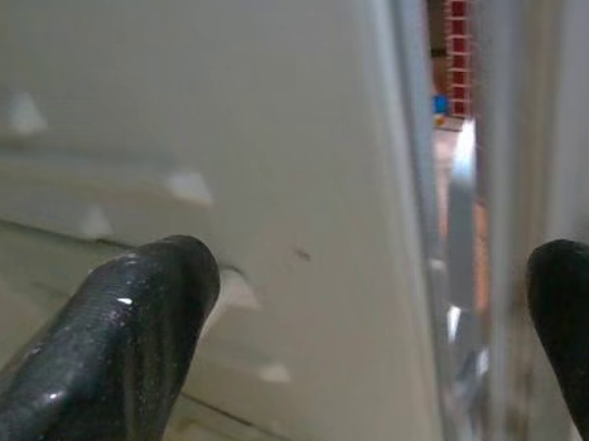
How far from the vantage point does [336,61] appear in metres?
0.14

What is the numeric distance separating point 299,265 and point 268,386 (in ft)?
0.40

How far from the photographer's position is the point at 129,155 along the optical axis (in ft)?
0.68

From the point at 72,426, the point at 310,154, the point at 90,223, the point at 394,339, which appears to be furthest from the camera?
the point at 90,223

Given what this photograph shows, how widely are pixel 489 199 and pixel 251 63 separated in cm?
8.4

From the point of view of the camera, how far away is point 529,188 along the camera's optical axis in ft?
0.48

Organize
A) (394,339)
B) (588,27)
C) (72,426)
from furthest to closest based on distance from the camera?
(394,339) > (588,27) > (72,426)

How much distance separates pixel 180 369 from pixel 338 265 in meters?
0.12

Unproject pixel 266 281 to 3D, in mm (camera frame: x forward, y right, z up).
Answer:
(223, -12, -27)

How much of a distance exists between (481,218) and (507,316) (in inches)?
1.70

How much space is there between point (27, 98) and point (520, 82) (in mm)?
189

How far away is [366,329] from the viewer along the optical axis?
0.707 ft

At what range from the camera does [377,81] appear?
140 mm

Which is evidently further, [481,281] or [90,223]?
[90,223]

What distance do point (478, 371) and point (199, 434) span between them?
21.5 centimetres

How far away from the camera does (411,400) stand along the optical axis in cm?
24.0

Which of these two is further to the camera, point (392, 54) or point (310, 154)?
point (310, 154)

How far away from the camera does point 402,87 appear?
141 millimetres

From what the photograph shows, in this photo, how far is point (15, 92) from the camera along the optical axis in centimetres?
21.7

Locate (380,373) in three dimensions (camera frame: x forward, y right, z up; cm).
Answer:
(23.4, 4.0, -7.2)

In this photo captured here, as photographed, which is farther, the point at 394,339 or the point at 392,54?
the point at 394,339

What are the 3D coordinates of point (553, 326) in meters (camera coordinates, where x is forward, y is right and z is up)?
(0.086, 0.046, -0.019)

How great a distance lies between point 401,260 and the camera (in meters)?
0.18
